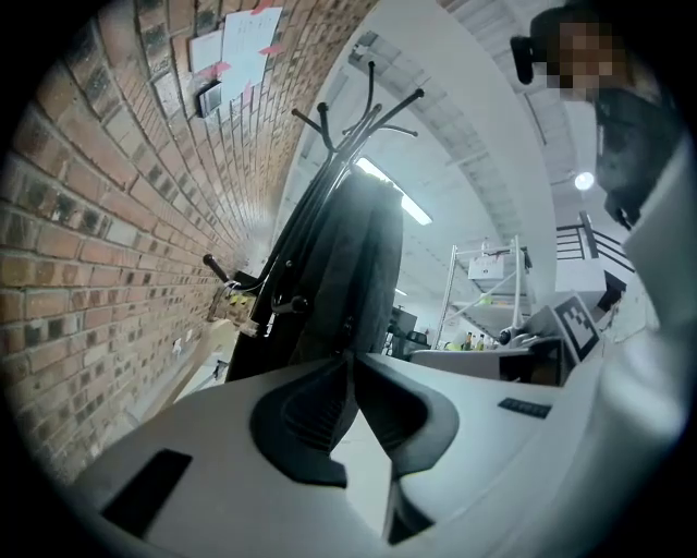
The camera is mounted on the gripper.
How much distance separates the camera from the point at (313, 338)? 15.1 cm
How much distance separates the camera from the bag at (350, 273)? 16.5 cm
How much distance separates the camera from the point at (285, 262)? 25.2 cm
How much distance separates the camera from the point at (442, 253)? 305.7 cm
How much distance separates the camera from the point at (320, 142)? 171.1 cm
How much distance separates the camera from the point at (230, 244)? 121.4 cm
